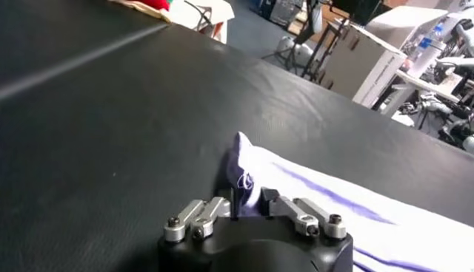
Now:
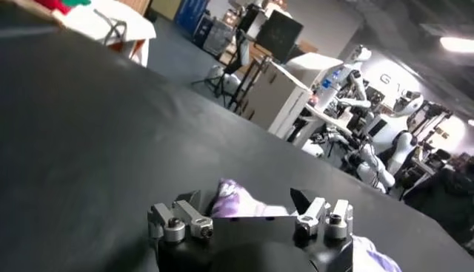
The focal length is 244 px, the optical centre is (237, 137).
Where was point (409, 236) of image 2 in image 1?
out of view
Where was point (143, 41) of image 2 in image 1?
[222, 22]
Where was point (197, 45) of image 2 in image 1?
[264, 17]
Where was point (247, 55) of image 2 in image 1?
[320, 20]
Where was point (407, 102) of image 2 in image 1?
out of view
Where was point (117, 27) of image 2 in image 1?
[205, 14]
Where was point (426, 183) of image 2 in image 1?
out of view
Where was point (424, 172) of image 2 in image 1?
out of view
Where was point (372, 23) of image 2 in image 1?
out of view
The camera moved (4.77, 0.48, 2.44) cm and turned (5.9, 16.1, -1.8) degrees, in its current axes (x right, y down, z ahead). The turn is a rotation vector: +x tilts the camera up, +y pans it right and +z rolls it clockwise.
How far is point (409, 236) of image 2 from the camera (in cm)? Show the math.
Same point in image 1: out of view, so can't triangulate
Depth: about 55.8 cm
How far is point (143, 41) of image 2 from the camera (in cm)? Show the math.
Same point in image 1: (222, 22)
Lens distortion: small
With the camera's turn undone = (222, 22) rotated by (-5.9, -16.1, 1.8) degrees = (156, 45)
Parallax in x = 156 - 143 = 13 px
Pixels from centre = 156 - 237 = -81 px
Depth = (focal length * move right - pixels from centre * move ahead) / parallax = (244 * 4.77 - (-81) * 2.44) / 13 = (1163.88 - (-197.64)) / 13 = 1361.52 / 13 = 104.7 cm
